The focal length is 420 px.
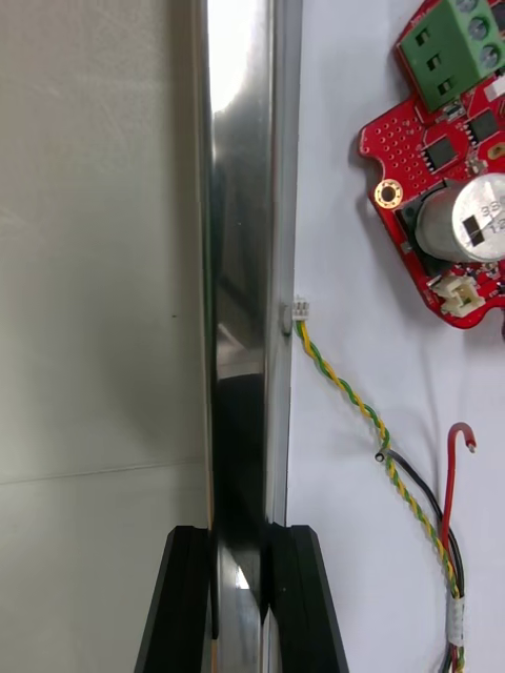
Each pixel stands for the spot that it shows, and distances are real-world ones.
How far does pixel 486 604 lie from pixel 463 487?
61 millimetres

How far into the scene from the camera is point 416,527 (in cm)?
14.3

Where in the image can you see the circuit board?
(451,210)

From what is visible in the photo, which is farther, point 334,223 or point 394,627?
point 394,627

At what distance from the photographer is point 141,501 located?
0.124 m

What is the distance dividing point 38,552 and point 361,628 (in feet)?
0.396

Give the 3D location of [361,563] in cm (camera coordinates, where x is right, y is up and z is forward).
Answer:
(4.2, -8.0, 14.6)

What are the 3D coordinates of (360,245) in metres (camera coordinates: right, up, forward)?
(0.030, 0.024, 0.108)

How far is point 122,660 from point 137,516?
63 mm

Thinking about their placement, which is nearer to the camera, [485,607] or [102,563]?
[102,563]

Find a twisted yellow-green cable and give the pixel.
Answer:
[359,405]

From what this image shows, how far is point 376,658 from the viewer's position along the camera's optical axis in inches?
6.42

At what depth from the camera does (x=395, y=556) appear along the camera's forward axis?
14.6 cm

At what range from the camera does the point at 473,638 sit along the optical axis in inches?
6.53

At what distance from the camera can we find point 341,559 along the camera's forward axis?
144 mm

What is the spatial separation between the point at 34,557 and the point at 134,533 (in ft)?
0.102

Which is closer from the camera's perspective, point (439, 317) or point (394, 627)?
point (439, 317)

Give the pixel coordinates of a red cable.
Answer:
(451,493)

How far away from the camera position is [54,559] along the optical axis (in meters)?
0.127

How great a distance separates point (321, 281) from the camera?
11.0 centimetres
